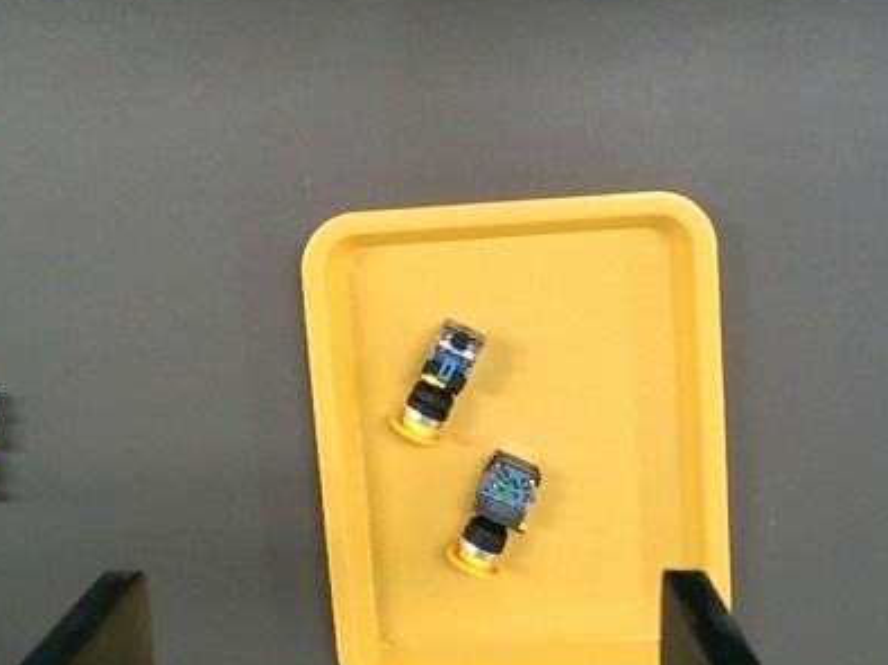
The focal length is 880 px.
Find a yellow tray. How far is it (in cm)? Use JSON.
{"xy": [591, 291], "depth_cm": 58.8}
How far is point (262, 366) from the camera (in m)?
0.610
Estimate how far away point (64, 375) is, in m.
0.620
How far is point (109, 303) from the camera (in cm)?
61.2
